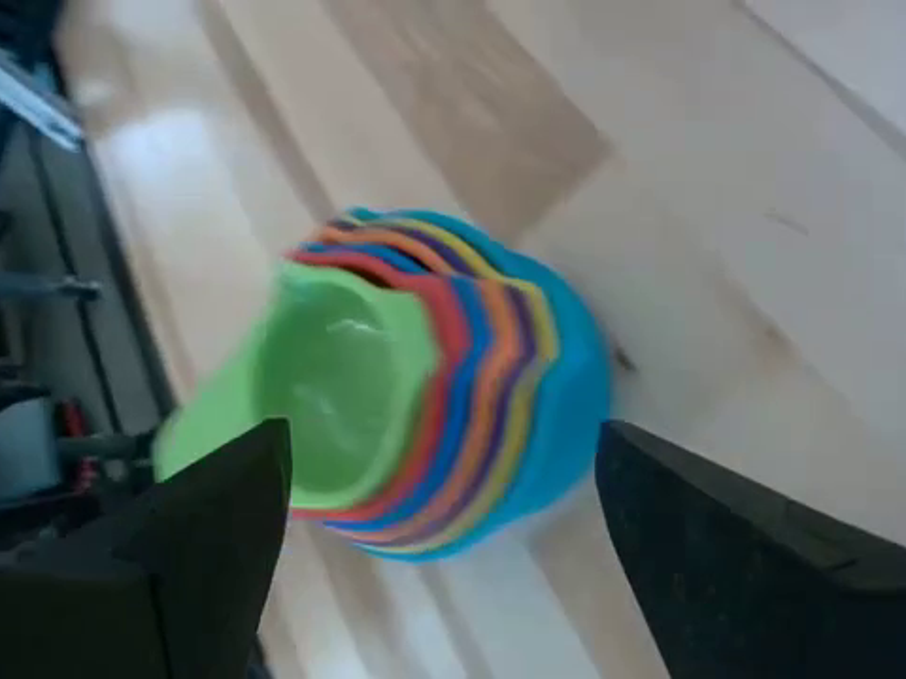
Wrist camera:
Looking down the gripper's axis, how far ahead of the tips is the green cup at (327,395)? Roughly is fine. Around 4 centimetres.
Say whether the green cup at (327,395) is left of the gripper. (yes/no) Yes.
